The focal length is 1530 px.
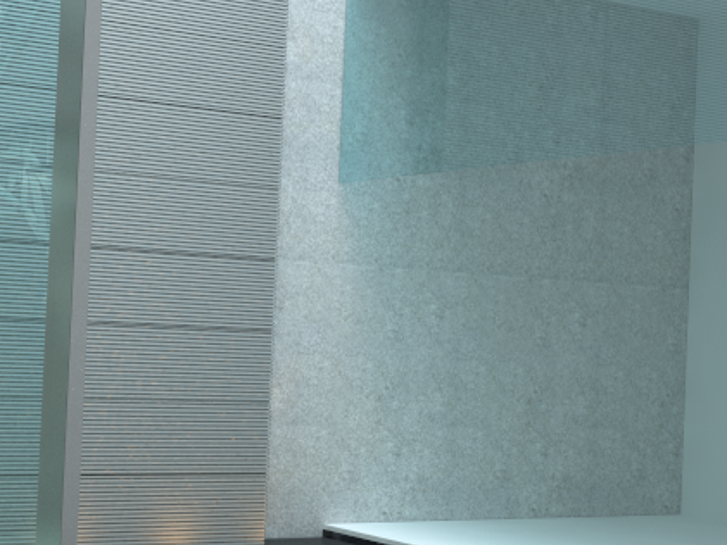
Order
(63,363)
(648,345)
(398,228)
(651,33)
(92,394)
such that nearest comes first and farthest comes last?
1. (63,363)
2. (651,33)
3. (92,394)
4. (398,228)
5. (648,345)

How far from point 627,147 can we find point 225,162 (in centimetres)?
176

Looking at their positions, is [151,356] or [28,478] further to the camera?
[151,356]

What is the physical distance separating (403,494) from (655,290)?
75.4 inches

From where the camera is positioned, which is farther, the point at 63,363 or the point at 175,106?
the point at 175,106

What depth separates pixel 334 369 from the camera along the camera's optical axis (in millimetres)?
7089

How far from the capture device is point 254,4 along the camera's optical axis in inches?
261

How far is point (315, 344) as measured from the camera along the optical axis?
7028 mm

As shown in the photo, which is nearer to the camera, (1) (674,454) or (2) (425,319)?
(2) (425,319)

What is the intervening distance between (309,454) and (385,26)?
1.96 m

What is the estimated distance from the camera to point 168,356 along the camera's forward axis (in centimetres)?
636

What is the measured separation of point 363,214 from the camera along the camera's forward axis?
719cm

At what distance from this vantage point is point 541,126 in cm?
605

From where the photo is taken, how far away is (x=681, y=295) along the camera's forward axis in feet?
27.6

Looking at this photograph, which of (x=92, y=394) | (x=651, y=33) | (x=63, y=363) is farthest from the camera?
(x=92, y=394)

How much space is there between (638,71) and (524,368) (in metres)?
2.43

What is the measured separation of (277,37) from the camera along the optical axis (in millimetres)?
6692

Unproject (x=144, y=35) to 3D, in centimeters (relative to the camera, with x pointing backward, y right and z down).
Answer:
(-632, -91, -99)

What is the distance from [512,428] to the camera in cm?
772

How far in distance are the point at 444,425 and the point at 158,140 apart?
83.2 inches

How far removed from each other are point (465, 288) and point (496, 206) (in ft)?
1.48

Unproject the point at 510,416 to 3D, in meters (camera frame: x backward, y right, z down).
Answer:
(-7.71, 0.71, 0.71)

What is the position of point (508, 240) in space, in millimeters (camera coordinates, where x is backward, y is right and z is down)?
(-7716, 705, -157)
